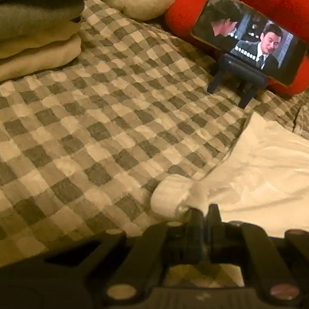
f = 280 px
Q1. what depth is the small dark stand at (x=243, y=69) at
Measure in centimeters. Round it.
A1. approximately 33 centimeters

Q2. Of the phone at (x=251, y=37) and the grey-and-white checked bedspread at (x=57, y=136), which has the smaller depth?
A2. the grey-and-white checked bedspread

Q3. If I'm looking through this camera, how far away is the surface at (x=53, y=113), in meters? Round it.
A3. approximately 0.22 meters

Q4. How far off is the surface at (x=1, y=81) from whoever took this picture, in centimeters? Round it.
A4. approximately 22 centimeters

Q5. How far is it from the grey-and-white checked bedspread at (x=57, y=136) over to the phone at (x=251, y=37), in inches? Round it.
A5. approximately 11 inches

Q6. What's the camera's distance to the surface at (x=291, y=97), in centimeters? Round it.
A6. approximately 51 centimeters

